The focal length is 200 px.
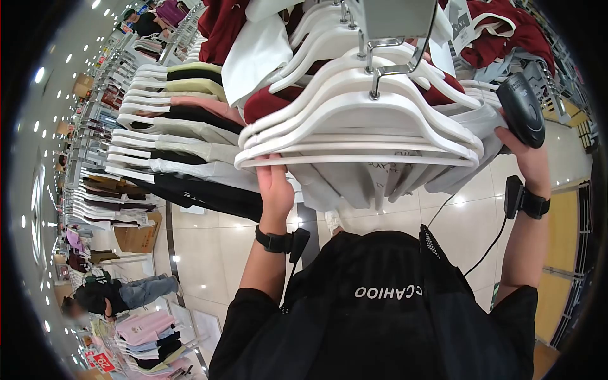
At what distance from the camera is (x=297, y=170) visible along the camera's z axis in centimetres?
36.9

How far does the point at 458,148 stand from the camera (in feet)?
0.574

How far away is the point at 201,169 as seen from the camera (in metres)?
0.310

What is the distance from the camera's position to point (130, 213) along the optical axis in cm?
87.3

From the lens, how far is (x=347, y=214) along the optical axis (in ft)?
4.498

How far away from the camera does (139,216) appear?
95.0 centimetres

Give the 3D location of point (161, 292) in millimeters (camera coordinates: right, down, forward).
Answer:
(-1510, 998, 1384)

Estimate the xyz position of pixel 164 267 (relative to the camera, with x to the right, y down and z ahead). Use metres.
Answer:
(-1.642, 0.821, 1.654)

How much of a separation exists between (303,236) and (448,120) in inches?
12.45

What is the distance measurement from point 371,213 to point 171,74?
1.410m

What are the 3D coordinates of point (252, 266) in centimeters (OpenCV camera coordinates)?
(-11.0, 14.1, 35.4)

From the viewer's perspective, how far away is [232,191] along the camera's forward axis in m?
0.380

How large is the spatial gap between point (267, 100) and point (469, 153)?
289 mm

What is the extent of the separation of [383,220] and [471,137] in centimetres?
127.9

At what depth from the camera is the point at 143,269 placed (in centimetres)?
166.7

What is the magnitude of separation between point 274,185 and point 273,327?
0.731 ft

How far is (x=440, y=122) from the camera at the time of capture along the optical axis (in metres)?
0.156

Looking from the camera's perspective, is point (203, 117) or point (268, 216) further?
point (203, 117)

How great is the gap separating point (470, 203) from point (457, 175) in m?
1.166
